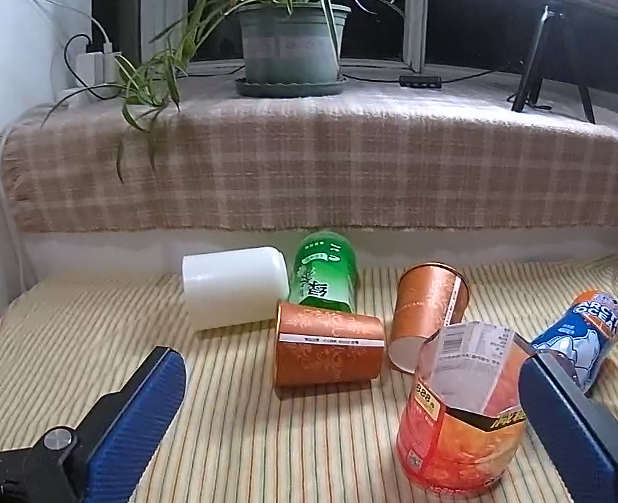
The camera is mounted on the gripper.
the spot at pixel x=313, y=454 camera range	274 mm
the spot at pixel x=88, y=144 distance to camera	407 mm
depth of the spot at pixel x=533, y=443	261 mm
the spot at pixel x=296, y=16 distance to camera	434 mm
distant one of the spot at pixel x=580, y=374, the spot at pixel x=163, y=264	the spot at pixel x=163, y=264
